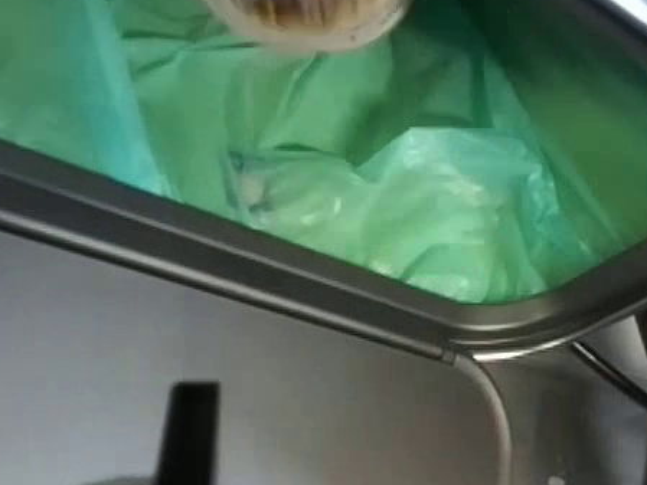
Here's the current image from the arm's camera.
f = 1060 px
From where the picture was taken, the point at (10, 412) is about 0.22m away.
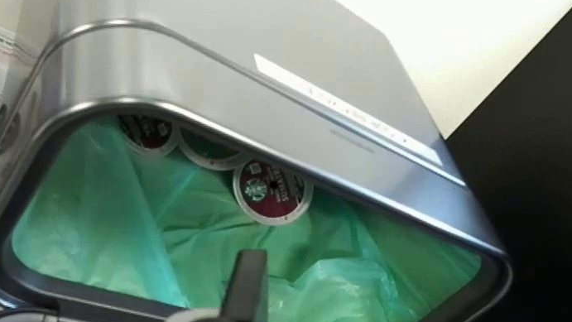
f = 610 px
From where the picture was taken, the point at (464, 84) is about 0.49m away.
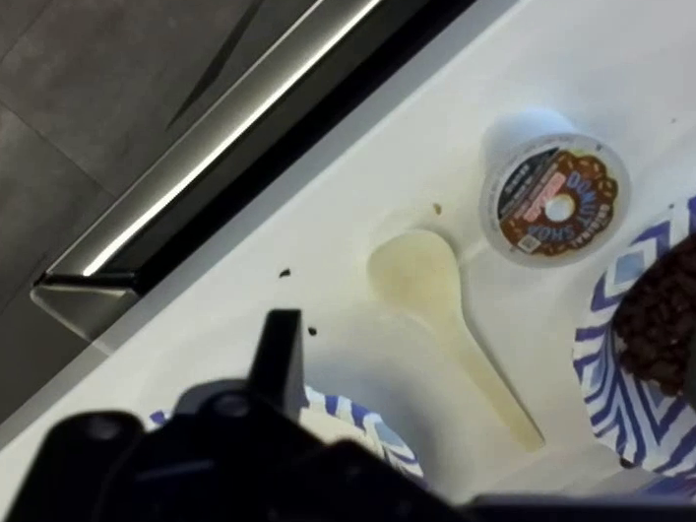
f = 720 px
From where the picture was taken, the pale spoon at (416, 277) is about 0.30m away.
